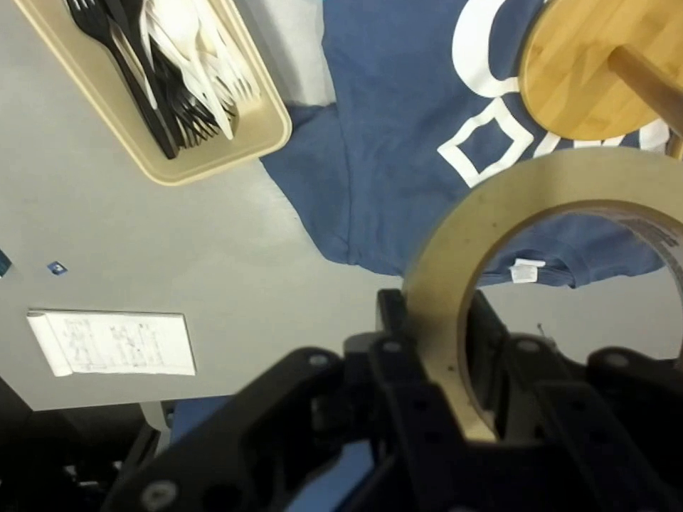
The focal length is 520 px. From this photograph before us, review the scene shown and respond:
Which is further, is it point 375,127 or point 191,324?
point 191,324

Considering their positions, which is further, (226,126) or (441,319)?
(226,126)

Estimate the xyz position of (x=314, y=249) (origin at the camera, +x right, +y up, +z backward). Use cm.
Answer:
(-3.3, 0.8, -62.8)

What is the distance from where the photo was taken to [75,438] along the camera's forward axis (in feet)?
7.808

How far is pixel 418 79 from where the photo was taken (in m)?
0.481

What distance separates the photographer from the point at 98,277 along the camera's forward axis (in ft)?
2.137

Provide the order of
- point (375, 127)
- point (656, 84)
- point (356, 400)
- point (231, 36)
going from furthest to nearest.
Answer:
point (375, 127), point (231, 36), point (656, 84), point (356, 400)

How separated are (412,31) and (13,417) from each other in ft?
8.216

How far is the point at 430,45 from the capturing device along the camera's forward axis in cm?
46.1

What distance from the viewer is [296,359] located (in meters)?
0.120

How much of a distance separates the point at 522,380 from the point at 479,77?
0.421 meters

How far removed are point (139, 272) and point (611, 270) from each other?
57.3 cm

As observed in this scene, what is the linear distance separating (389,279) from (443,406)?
22.32 inches

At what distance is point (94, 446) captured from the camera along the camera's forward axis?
2423 mm

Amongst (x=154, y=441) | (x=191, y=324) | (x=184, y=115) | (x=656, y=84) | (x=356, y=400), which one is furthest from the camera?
(x=154, y=441)

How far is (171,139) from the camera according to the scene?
1.623ft

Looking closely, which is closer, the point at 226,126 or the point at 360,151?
the point at 226,126

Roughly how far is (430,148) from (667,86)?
8.09 inches

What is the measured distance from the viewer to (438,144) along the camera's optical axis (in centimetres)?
52.3

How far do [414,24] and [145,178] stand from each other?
0.313m

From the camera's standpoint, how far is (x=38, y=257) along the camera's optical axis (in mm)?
625

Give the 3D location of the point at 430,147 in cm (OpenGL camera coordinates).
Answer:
(8.9, 10.9, -52.6)

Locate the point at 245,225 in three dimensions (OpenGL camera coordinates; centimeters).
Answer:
(-11.2, 3.5, -60.3)
